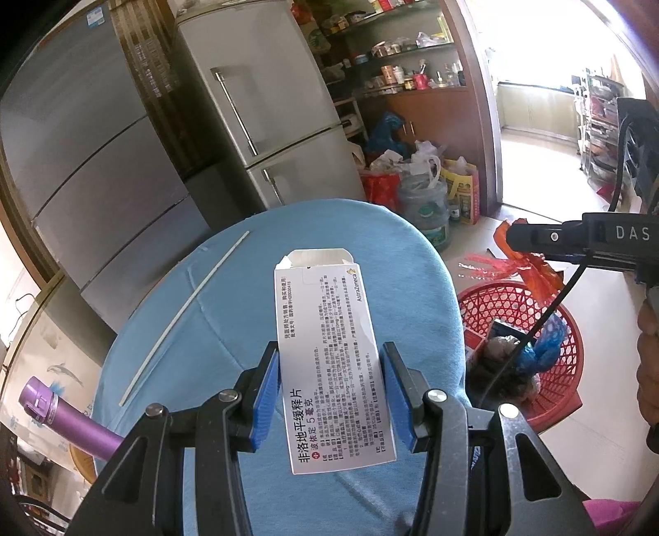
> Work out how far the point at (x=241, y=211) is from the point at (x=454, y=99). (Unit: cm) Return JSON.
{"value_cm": 146.2}
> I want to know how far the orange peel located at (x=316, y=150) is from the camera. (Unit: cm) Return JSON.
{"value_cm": null}
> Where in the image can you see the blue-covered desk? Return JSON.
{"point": [231, 322]}
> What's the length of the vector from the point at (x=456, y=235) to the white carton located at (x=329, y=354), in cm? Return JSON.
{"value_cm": 140.2}
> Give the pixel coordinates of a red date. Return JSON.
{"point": null}
